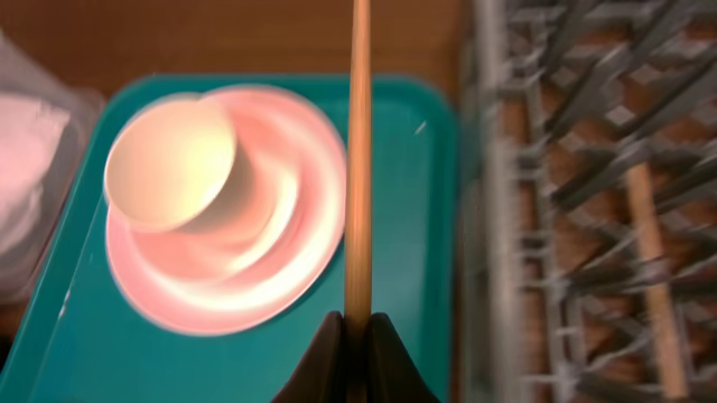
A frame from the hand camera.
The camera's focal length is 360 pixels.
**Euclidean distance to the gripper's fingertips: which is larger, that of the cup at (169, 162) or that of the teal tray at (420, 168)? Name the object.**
teal tray

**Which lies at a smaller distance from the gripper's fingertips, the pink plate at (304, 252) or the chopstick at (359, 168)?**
chopstick

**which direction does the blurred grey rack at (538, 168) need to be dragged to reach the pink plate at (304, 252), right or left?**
left

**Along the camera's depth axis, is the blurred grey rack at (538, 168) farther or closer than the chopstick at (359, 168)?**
farther

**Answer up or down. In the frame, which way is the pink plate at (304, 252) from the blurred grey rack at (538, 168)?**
down

